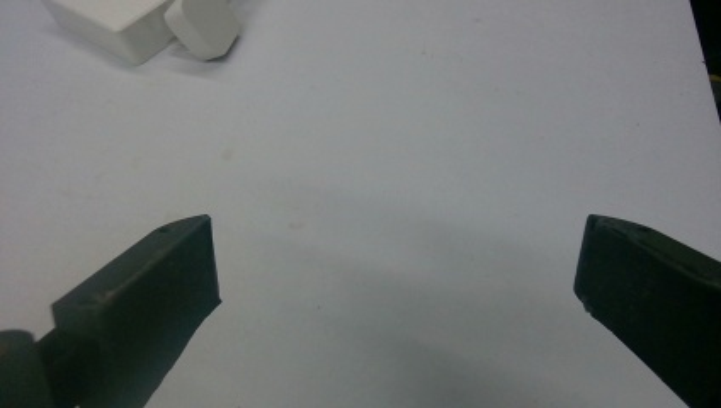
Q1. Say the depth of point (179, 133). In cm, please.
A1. It's 20.3 cm away.

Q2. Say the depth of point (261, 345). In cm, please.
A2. It's 14.5 cm away.

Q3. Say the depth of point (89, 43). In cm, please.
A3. It's 24.8 cm away.

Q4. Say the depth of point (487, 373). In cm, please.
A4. It's 13.8 cm away.

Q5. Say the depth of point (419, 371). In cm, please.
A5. It's 13.9 cm away.

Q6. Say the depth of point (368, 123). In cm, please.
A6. It's 20.3 cm away.

